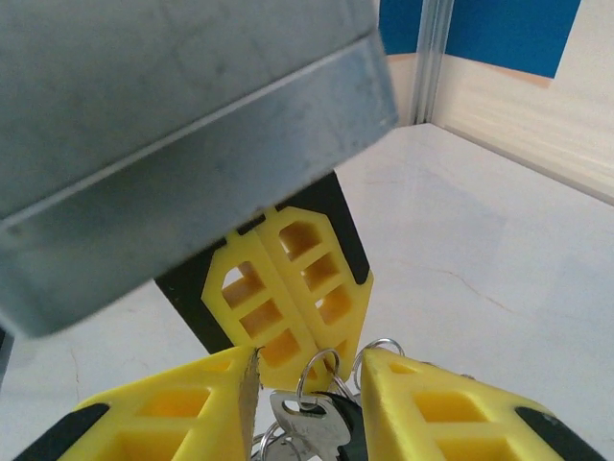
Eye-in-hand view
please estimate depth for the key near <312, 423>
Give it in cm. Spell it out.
Twelve centimetres.
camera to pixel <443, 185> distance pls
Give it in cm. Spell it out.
Fifty-six centimetres.
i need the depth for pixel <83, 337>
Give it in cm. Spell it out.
Thirty-three centimetres.
